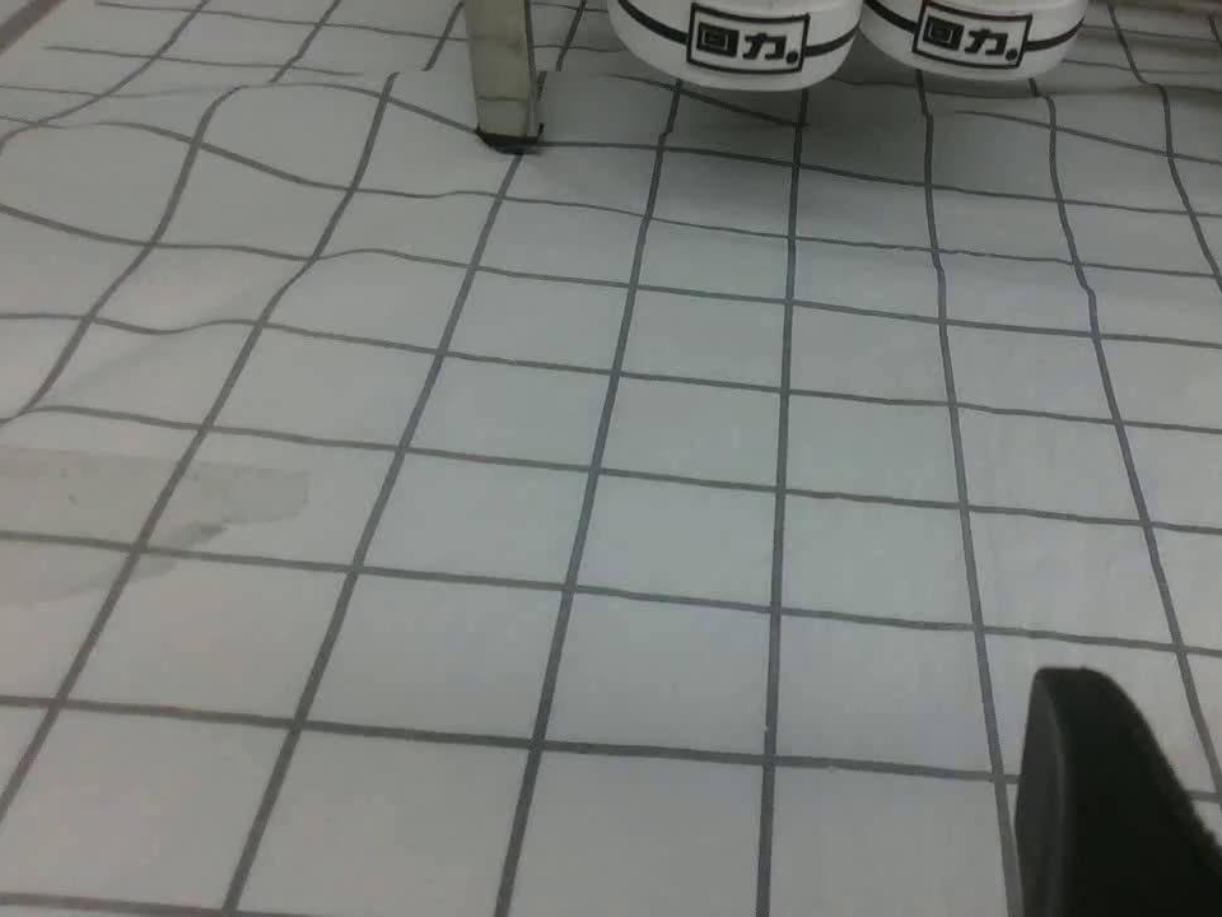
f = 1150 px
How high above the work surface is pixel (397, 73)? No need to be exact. about 0.00 metres
